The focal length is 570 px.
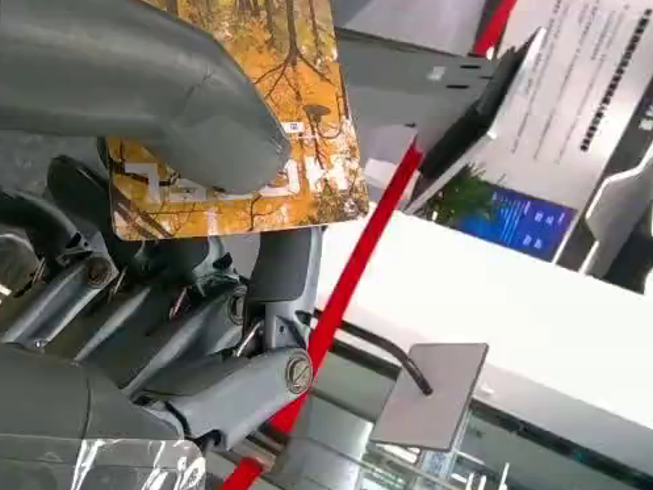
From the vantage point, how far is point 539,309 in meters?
3.432

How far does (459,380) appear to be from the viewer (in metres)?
1.382

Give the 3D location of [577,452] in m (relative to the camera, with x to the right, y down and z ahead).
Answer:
(1.461, 1.224, 3.486)

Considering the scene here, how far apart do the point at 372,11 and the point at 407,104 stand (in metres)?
2.260

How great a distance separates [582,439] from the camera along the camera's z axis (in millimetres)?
3286

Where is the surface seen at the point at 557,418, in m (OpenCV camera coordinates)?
(1.264, 0.961, 3.271)

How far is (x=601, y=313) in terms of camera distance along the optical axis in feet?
11.271

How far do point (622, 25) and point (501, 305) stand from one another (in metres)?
3.443

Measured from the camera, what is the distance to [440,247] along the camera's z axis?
3736 mm

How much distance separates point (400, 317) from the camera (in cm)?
333.8

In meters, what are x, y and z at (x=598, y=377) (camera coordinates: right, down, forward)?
(1.423, 0.703, 3.147)

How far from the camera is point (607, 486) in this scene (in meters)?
3.451

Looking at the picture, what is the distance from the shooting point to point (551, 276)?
360.5 cm

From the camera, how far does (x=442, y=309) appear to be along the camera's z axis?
3.393 m

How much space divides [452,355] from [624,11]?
510.3cm

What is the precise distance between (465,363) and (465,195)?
131.65 inches
